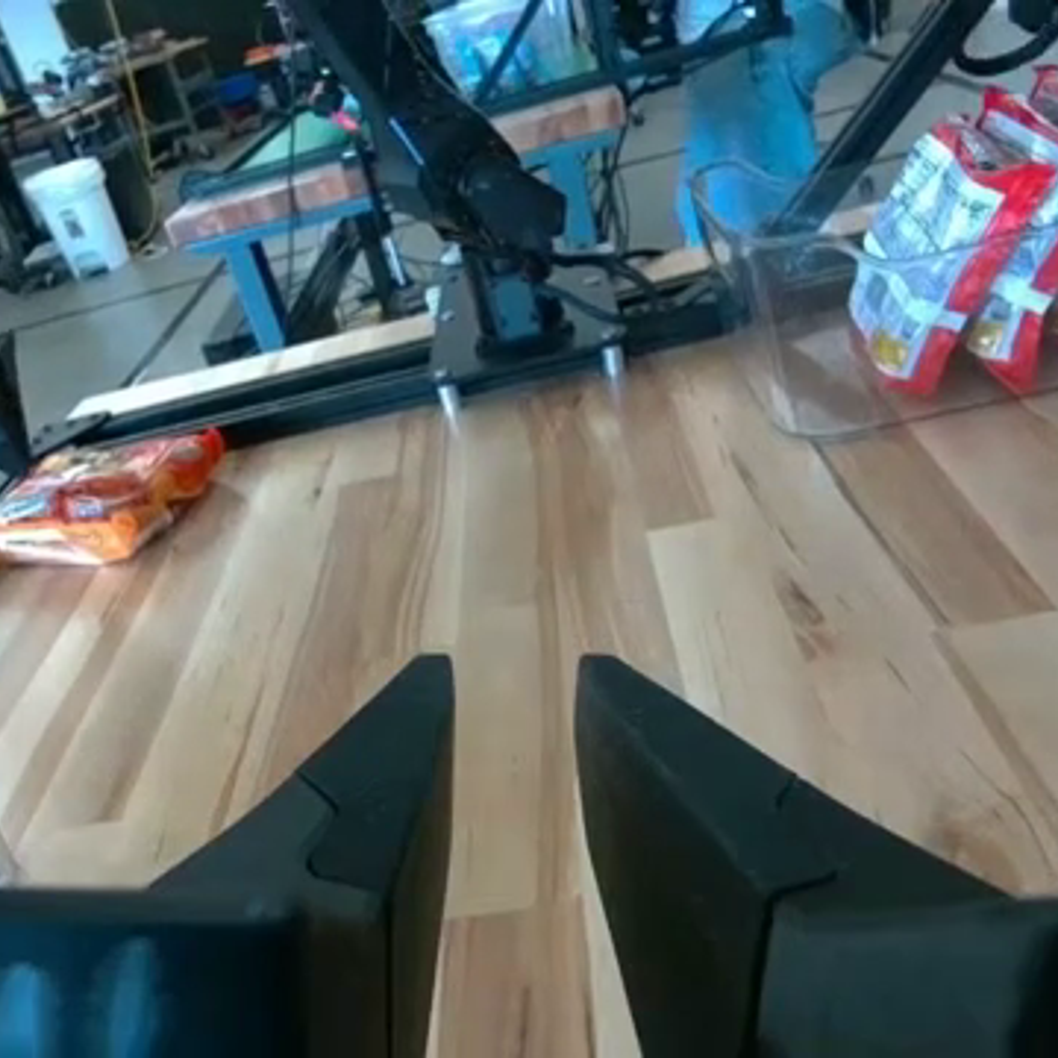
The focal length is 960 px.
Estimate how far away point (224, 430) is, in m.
0.658
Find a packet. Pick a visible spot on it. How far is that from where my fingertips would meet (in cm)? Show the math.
Where the fingertips would meet: pixel (526, 704), depth ≈ 11.0 cm
Packet: pixel (971, 186), depth ≈ 41.3 cm
Forward = object depth − fingertip depth = 41.3 − 11.0 = 30.3 cm
Right of the fingertips ≈ 22.3 cm
Down from the fingertips ≈ -17.3 cm
Straight-line distance = √(forward² + right² + down²) = √(30.3² + 22.3² + (-17.3)²) = 41.4 cm
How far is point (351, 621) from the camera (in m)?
0.447
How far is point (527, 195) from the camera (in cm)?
55.6
